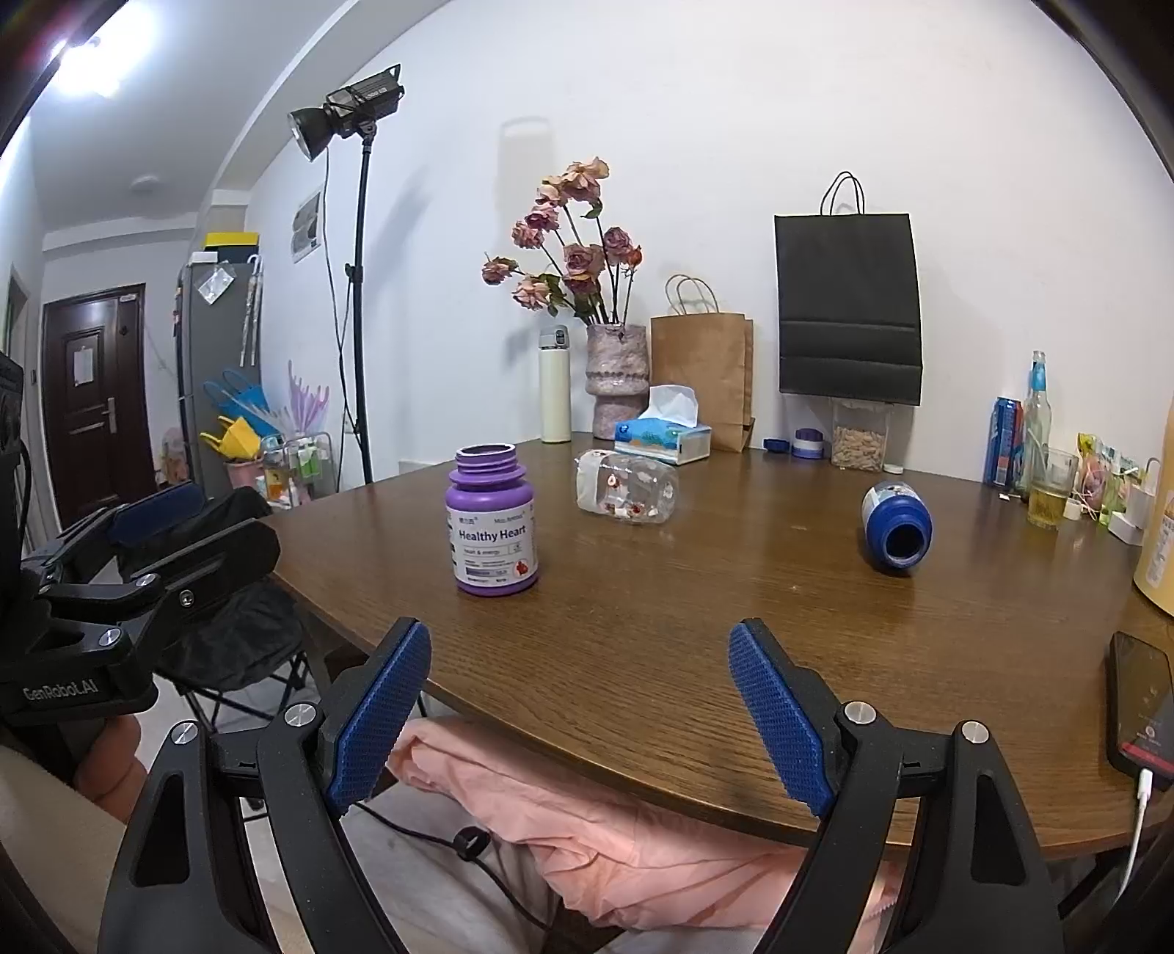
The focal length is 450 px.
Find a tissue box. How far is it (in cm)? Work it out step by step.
Pixel: (658, 439)
Endpoints: (614, 433), (710, 448)
Span in the image = sqrt((710 - 614)^2 + (448 - 433)^2) = 97 px
Actual span: about 16.1 cm
Depth = focal length * actual span / span in the image = 450 * 16.1 / 97 = 74.7 cm
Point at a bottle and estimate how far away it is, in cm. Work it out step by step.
Pixel: (633, 488)
Endpoints: (576, 478), (676, 496)
Span in the image = sqrt((676 - 576)^2 + (496 - 478)^2) = 102 px
Actual span: about 10.2 cm
Depth = focal length * actual span / span in the image = 450 * 10.2 / 102 = 45.0 cm
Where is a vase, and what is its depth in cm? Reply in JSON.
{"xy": [617, 349], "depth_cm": 84.9}
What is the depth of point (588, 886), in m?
0.199
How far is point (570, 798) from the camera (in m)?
0.245
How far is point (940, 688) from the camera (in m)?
0.173
